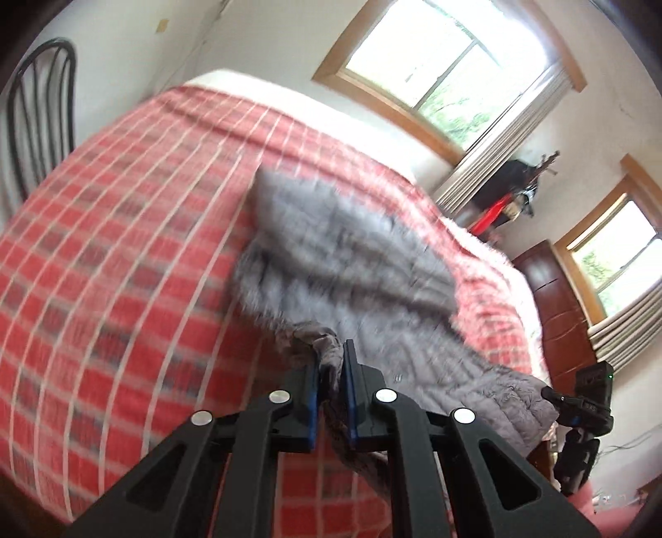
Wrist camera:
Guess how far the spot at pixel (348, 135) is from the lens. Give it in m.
~0.858 m.
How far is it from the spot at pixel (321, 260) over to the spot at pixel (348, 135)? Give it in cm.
~72.8 cm.
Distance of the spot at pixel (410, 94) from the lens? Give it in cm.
~152.9 cm.
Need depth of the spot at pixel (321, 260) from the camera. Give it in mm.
~360 mm.
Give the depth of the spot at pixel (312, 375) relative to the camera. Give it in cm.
~9.2 cm.
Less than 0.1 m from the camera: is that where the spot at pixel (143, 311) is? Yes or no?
No.
